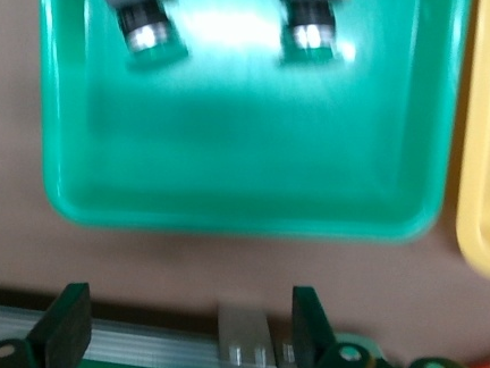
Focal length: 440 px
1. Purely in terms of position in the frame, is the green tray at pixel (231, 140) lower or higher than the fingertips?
The green tray at pixel (231, 140) is higher in the frame.
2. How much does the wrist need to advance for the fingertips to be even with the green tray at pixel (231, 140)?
Looks like 5.3 in.
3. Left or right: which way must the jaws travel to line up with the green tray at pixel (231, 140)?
I'd say right.
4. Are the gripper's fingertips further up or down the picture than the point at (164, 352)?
In the picture, the gripper's fingertips appear further up.
